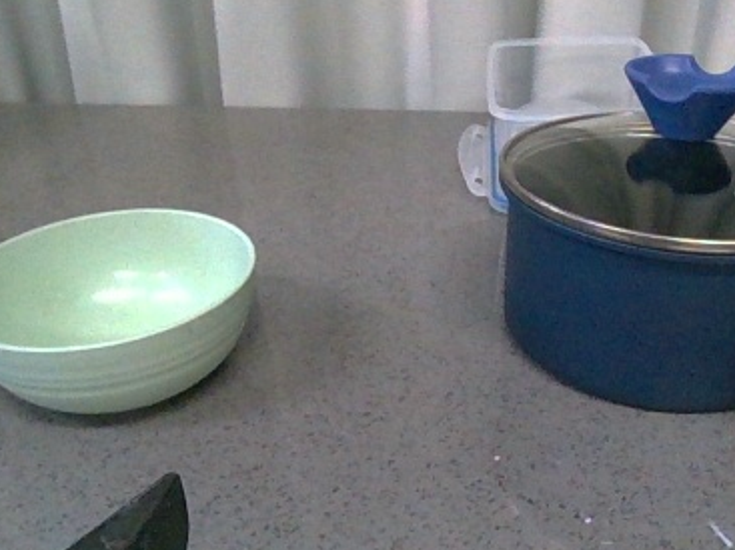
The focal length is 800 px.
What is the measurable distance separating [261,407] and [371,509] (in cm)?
8.6

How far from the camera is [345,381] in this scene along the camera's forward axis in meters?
0.389

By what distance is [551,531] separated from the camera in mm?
294

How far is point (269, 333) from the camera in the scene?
43.1 centimetres

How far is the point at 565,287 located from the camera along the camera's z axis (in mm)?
349

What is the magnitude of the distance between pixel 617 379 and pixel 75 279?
280mm

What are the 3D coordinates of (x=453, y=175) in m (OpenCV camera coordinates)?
(0.068, -0.078, 0.627)

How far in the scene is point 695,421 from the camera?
347 millimetres

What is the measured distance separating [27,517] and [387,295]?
22.1 centimetres

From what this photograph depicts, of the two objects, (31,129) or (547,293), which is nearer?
(547,293)

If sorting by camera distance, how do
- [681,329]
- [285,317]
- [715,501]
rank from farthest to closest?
1. [285,317]
2. [681,329]
3. [715,501]

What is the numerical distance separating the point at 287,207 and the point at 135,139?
0.725 feet

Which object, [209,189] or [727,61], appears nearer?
[209,189]

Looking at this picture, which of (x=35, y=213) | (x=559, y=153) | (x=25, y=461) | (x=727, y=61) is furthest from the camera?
(x=727, y=61)

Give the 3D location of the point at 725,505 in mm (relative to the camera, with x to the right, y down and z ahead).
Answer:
(142, 91, 300)

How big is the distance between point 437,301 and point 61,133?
1.507 ft

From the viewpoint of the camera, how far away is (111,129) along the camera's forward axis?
0.763 meters

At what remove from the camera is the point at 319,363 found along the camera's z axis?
404 millimetres

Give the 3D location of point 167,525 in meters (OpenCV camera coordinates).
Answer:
(-0.023, 0.029, 0.094)

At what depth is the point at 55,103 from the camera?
858 millimetres

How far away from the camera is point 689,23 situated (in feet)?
2.385

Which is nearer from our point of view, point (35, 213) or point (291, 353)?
point (291, 353)

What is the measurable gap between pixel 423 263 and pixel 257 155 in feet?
0.805
